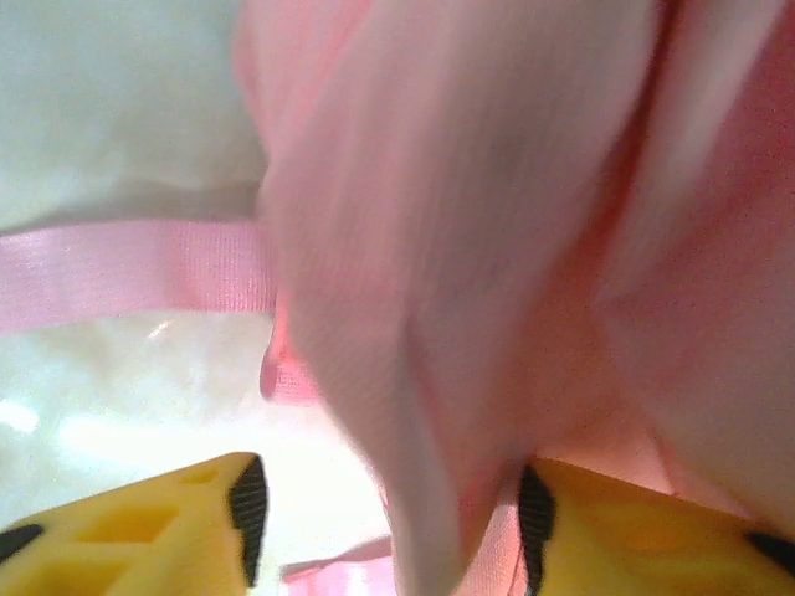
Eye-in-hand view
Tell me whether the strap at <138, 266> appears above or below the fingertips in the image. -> Above.
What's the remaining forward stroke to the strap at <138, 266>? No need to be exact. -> Approx. 0.06 metres.
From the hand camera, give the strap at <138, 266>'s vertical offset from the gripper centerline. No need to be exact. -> Up: 0.02 metres.
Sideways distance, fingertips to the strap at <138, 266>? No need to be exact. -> Left: 0.07 metres.
